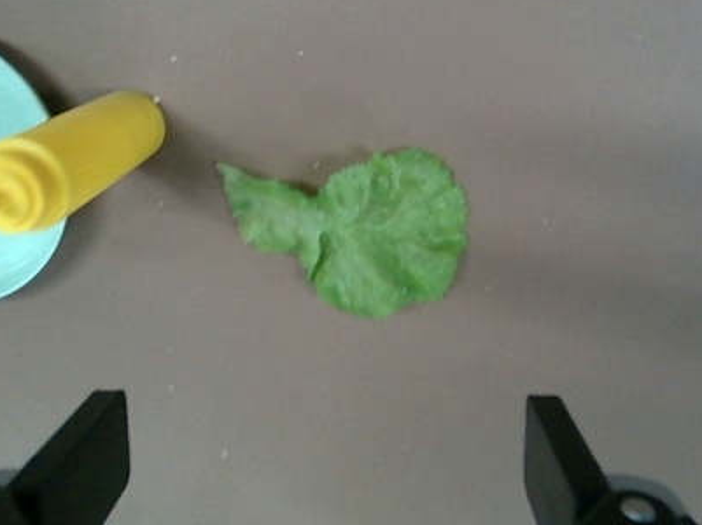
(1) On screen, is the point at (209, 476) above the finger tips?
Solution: no
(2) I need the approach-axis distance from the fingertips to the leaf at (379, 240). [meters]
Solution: approximately 0.281 m
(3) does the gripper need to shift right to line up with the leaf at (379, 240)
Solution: yes
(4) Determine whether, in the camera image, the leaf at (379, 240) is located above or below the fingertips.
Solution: above
